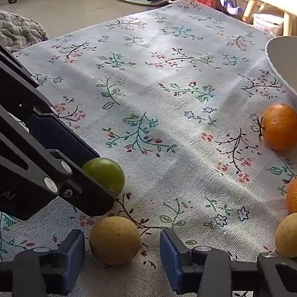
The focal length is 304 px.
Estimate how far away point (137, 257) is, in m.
0.161
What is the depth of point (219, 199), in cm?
19.0
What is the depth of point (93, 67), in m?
0.283
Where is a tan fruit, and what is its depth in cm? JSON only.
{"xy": [115, 239], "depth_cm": 14.7}
